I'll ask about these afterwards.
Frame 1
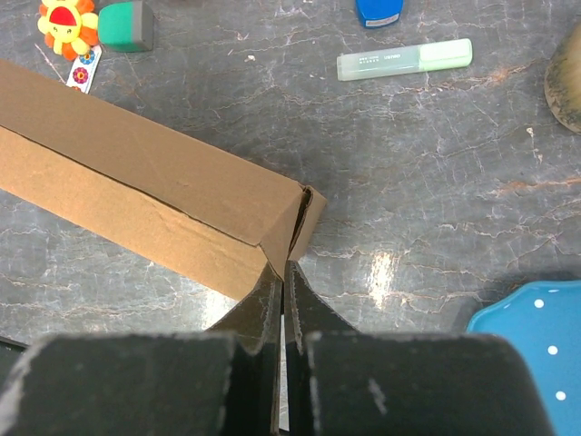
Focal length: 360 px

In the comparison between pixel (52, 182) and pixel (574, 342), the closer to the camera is pixel (52, 182).
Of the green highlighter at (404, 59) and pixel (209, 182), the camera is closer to pixel (209, 182).
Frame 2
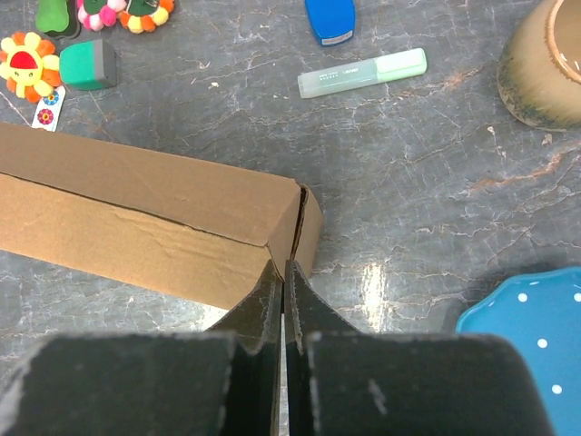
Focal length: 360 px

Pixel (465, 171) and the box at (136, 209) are 282 millimetres apart.
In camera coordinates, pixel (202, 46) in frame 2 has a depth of 363 millimetres.
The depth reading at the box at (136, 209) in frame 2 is 158 millimetres.
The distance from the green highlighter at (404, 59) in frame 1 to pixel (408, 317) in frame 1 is 233 millimetres.
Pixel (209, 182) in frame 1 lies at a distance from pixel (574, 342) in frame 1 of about 329 millimetres.
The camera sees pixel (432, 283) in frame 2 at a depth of 318 millimetres.
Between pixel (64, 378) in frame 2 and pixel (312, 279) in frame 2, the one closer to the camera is pixel (64, 378) in frame 2.
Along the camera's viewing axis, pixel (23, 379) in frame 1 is 32 millimetres out.
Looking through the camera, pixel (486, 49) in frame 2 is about 323 millimetres away.
